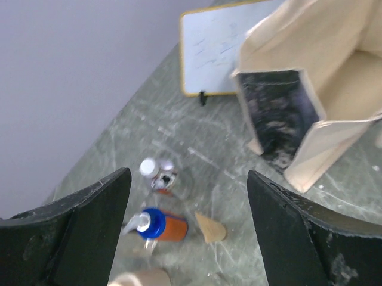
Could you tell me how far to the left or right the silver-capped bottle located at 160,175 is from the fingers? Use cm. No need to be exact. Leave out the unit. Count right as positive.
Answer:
-6
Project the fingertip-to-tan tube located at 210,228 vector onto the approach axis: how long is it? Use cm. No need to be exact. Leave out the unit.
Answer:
7
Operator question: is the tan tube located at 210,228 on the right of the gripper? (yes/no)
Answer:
Yes.
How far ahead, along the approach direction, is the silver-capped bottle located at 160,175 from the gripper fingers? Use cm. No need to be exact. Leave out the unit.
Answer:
16
